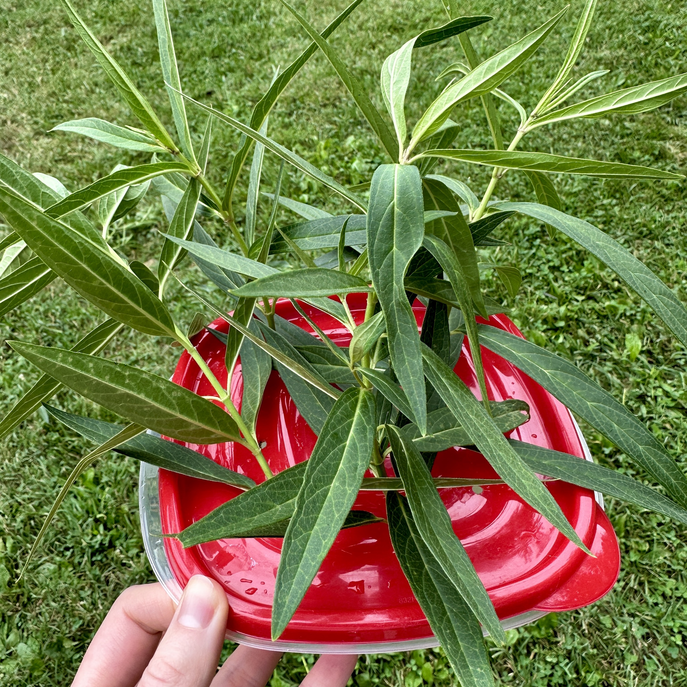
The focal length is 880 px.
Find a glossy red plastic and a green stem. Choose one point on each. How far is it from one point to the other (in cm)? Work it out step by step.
Glossy red plastic: at (369, 552), depth ~ 29.7 cm
Green stem: at (228, 404), depth ~ 28.8 cm
Difference across the image ~ 6.9 cm
Depth difference = 29.7 - 28.8 = 0.9 cm
Straight-line distance = sqrt(difference across the image**2 + depth difference**2) = sqrt(6.9**2 + 0.9**2) = 7.0 cm
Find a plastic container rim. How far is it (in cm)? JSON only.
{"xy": [293, 648], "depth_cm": 28.7}
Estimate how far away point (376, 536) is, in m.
0.30
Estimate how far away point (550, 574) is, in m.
0.28
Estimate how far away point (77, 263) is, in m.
0.23
